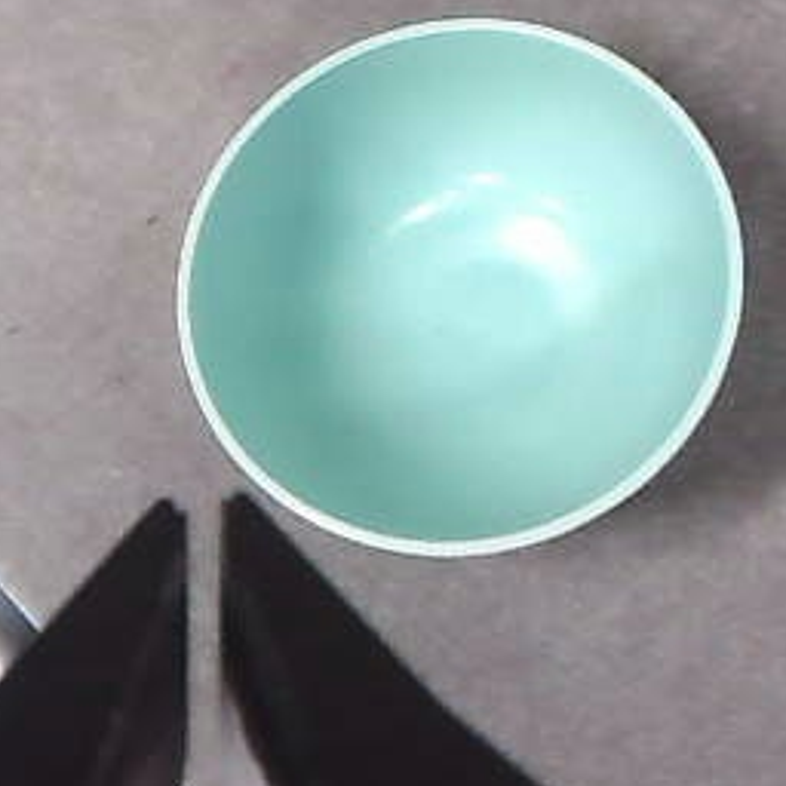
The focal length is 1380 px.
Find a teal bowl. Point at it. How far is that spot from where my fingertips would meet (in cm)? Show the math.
Where the fingertips would meet: at (207, 543), depth: about 12.3 cm
Teal bowl: at (462, 268), depth: about 35.0 cm
Forward = object depth - fingertip depth = 35.0 - 12.3 = 22.7 cm
Right of the fingertips: about 6.6 cm
Down from the fingertips: about -1.5 cm
Distance = sqrt(forward^2 + right^2 + down^2) = sqrt(22.7^2 + 6.6^2 + (-1.5)^2) = 23.7 cm
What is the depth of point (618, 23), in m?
0.363
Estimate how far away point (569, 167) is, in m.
0.328
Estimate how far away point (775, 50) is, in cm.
34.6
